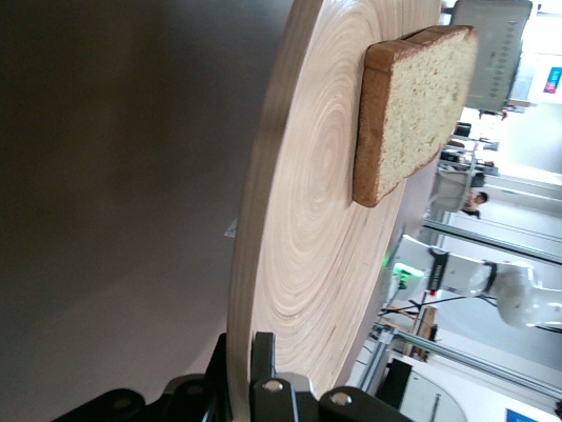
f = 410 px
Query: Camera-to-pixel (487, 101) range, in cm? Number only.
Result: 94.0
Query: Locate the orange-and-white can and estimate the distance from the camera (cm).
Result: not in the image
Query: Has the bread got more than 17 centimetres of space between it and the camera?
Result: yes
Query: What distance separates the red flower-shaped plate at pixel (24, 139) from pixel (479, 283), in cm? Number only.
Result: no red flower-shaped plate visible
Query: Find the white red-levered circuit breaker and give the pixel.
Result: white red-levered circuit breaker not visible
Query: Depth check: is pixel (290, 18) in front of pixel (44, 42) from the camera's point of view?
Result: yes
